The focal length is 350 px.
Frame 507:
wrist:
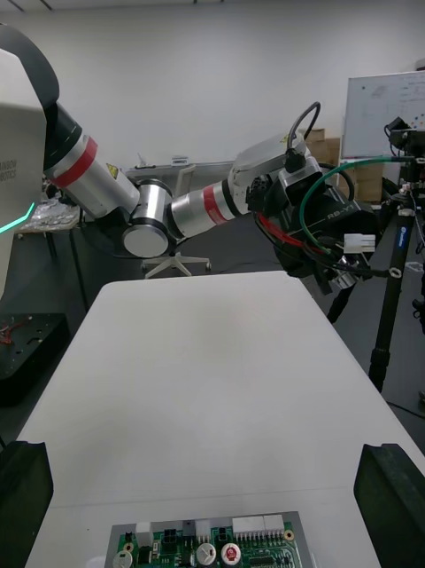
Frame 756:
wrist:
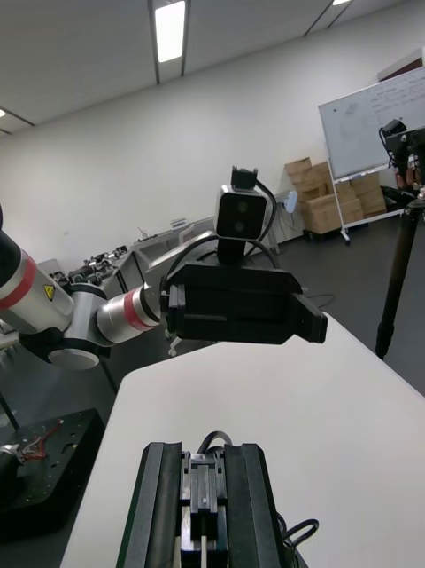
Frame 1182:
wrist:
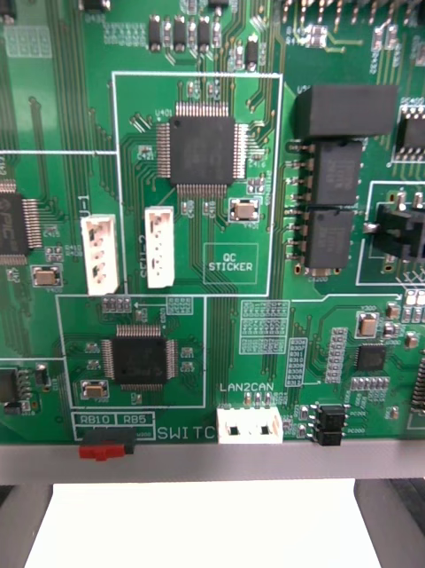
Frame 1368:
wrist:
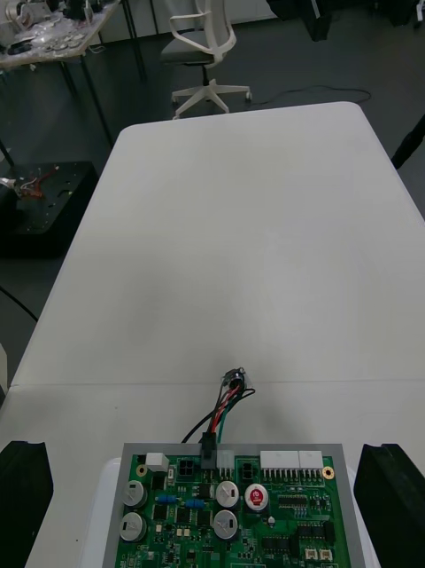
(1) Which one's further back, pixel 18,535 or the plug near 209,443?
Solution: the plug near 209,443
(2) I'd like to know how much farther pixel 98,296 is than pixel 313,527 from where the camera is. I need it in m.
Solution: 0.39 m
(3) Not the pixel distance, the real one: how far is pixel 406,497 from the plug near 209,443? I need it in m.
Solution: 0.24 m
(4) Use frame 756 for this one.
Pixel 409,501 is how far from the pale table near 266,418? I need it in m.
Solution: 0.31 m
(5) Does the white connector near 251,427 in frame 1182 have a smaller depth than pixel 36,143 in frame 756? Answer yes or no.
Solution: yes
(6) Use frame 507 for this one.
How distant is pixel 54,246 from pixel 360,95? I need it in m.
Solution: 3.91 m
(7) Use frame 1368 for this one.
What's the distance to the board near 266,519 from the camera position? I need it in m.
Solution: 0.26 m
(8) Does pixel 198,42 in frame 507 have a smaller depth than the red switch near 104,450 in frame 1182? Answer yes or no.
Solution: no
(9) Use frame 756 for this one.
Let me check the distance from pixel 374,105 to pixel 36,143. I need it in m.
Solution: 4.35 m
